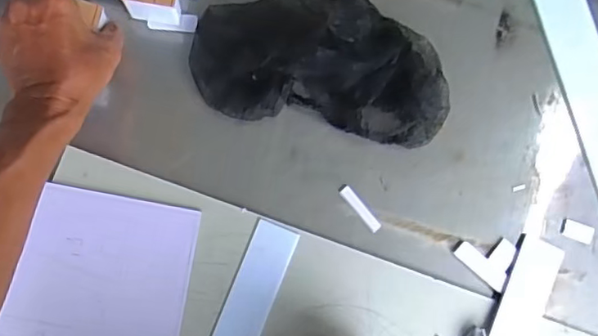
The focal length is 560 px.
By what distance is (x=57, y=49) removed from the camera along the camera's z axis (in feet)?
1.34

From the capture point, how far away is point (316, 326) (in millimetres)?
502

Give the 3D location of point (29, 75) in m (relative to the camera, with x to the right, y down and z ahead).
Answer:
(-0.201, -0.069, 0.404)

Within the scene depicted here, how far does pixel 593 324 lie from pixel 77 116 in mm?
484

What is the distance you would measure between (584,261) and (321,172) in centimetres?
25.4

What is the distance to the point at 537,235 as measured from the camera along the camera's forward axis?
0.54m

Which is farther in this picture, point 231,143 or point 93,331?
point 231,143

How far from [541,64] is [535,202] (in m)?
0.13

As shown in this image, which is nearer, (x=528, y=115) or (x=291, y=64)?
(x=291, y=64)

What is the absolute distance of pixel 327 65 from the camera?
1.577ft

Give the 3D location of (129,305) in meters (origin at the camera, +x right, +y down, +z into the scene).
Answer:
(-0.149, 0.121, 0.486)

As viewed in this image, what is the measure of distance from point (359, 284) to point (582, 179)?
23.2 cm

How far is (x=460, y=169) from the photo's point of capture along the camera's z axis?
0.54 metres

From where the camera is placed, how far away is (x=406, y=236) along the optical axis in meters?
0.53

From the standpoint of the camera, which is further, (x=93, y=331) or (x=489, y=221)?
(x=489, y=221)

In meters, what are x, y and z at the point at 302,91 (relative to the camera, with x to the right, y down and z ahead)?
(0.002, -0.072, 0.525)

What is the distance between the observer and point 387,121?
51.6 cm

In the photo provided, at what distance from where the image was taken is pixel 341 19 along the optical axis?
485 millimetres

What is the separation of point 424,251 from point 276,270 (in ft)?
0.45

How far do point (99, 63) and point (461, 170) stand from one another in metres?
0.34

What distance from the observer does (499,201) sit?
1.773ft
